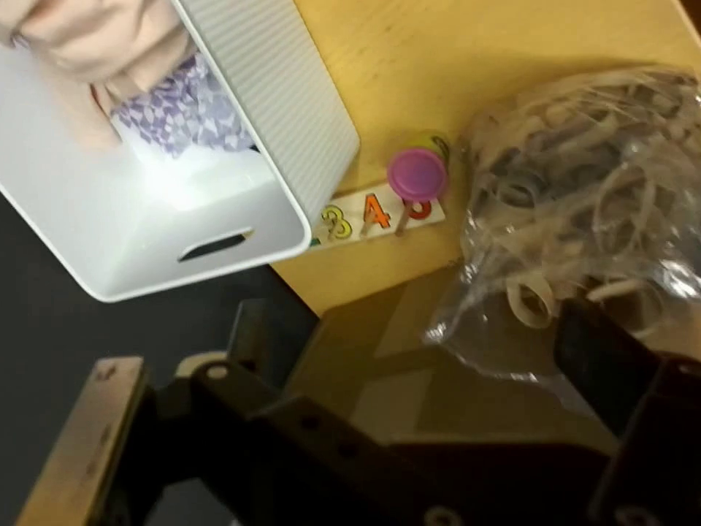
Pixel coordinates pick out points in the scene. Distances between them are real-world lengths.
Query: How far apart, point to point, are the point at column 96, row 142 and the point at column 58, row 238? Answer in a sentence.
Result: My estimate is 108 mm.
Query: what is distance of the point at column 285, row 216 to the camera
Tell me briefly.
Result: Depth: 493 mm.
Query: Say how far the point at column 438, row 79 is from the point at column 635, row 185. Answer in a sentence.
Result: That's roughly 204 mm.
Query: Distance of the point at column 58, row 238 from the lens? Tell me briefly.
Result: Depth: 524 mm.
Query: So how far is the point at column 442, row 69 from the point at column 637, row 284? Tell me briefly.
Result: roughly 227 mm
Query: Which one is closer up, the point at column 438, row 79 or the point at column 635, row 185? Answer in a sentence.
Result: Pretty sure it's the point at column 635, row 185.
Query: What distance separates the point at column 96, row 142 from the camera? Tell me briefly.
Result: 494 mm, roughly.
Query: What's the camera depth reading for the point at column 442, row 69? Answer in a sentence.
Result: I'd estimate 451 mm.
